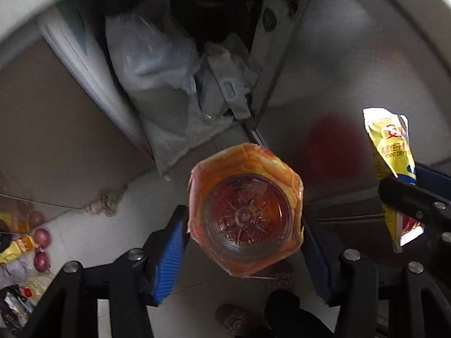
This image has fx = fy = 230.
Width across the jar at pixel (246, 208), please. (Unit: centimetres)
roughly 4.7 centimeters
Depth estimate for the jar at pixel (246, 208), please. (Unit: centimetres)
roughly 8.9 centimeters
